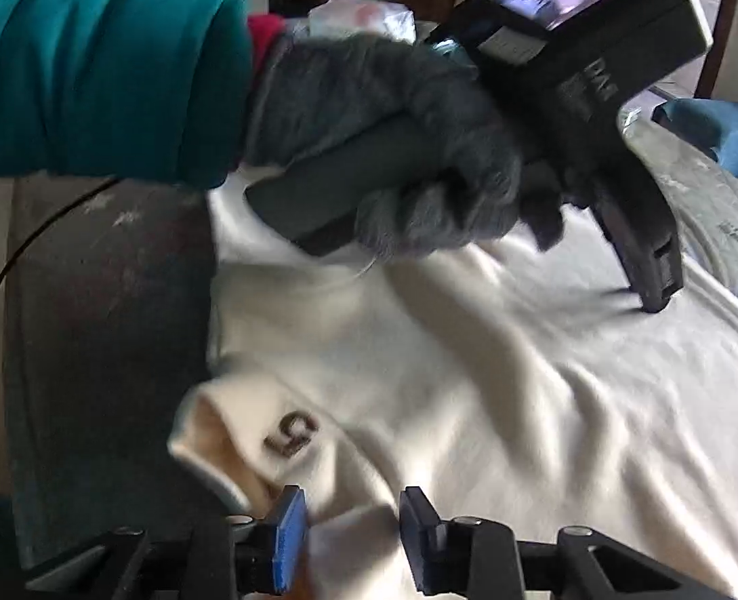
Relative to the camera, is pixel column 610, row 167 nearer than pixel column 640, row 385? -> Yes
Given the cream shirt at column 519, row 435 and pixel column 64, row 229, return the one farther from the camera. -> Pixel column 64, row 229
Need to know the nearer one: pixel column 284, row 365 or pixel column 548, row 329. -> Pixel column 284, row 365
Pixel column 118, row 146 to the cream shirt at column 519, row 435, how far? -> 0.222 metres
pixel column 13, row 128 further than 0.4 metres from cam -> No
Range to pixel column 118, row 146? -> 0.206 metres
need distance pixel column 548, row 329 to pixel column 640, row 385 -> 0.058 metres
